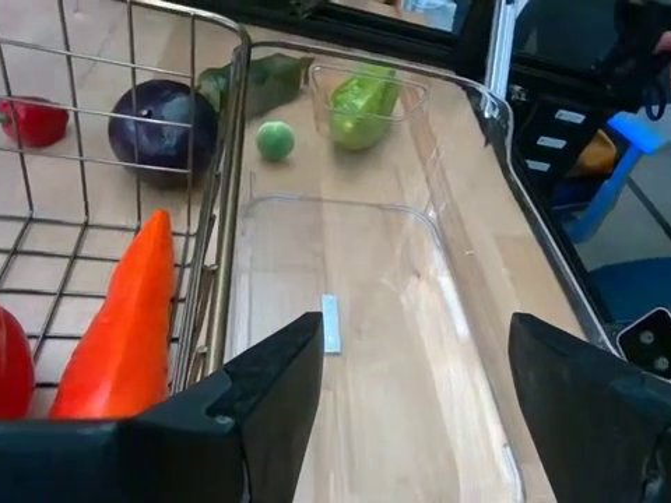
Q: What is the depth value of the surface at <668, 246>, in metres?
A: 2.061 m
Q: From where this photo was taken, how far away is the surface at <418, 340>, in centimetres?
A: 27.6 cm
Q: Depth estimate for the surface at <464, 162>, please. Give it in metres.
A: 0.430 m
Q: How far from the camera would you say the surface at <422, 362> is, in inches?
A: 10.5 in
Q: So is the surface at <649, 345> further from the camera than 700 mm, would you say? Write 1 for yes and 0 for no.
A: 0
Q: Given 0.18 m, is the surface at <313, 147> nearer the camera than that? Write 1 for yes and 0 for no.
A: 0
